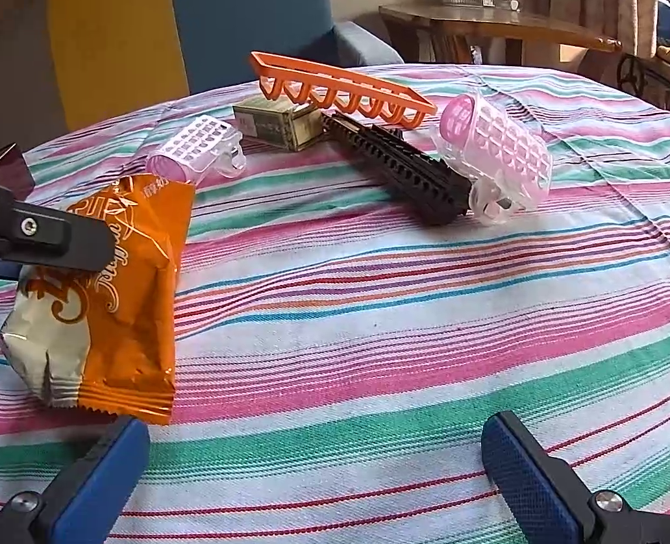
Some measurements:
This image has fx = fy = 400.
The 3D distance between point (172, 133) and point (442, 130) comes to 273 millimeters.
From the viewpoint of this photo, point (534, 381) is 119 millimeters away.
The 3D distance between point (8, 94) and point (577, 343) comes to 1367 millimeters.
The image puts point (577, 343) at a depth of 128 millimeters.
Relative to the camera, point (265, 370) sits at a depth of 134 millimeters.
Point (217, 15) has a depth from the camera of 794 millimeters.
